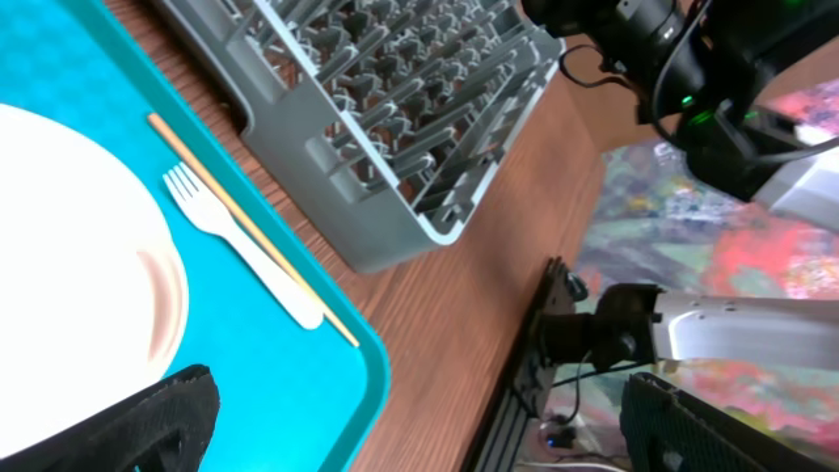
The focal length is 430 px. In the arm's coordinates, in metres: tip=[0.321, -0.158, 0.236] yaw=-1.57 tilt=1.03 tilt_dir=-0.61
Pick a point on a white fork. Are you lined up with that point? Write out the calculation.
White fork: pixel (202, 207)
Where the gripper would land if lowered straight down: (146, 378)
Error right in the picture ≈ 0.013 m
Error up in the picture ≈ 0.117 m
Picture right, in the arm's axes = (cos(yaw), sin(yaw)) = (cos(-1.57), sin(-1.57)) = (0.001, -1.000)
Picture up, in the arm's axes = (-sin(yaw), cos(yaw)) = (1.000, 0.001)
Move = error right × picture right + error up × picture up = 0.013 × (0.001, -1.000) + 0.117 × (1.000, 0.001) = (0.117, -0.013) m
New position = tip + move = (0.321, -0.158) + (0.117, -0.013) = (0.438, -0.171) m
Length of the move = √(0.117² + (-0.013)²) = 0.118 m
Lined up (within 0.02 m)? 0.118 ≥ 0.02, so no
